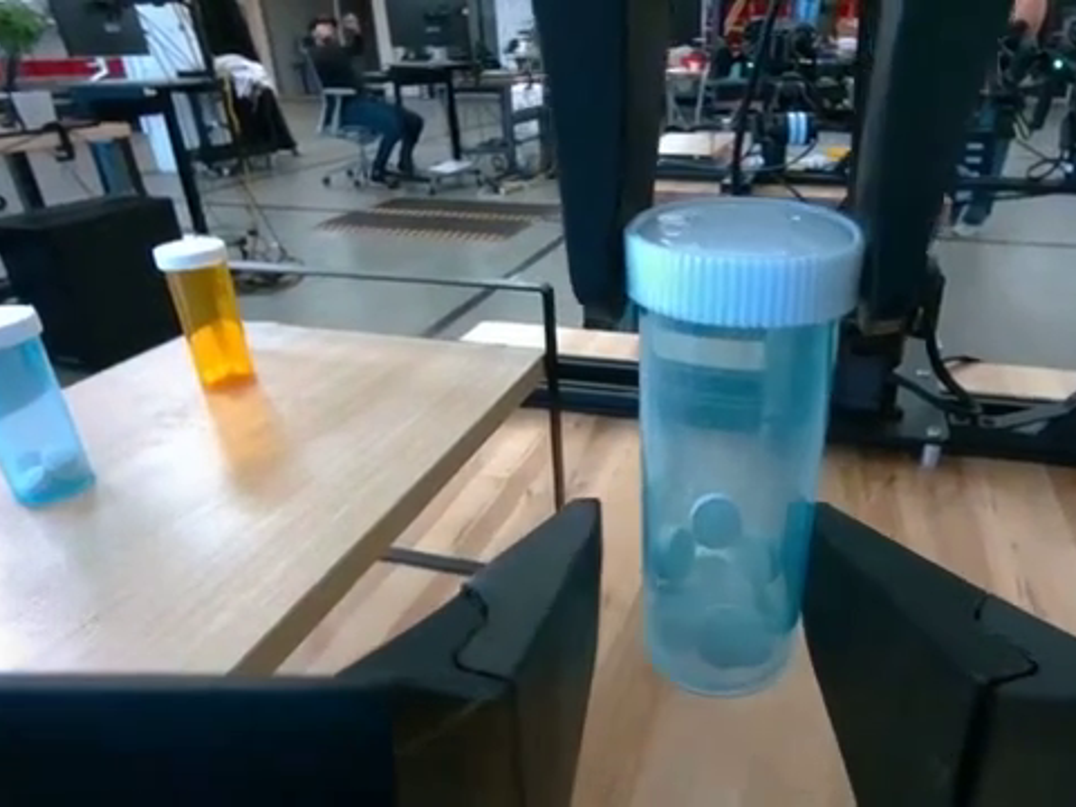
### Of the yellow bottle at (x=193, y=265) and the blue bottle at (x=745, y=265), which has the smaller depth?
The blue bottle

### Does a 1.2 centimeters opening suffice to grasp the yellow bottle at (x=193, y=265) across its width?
Nope

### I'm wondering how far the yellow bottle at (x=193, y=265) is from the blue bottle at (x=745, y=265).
30 centimeters

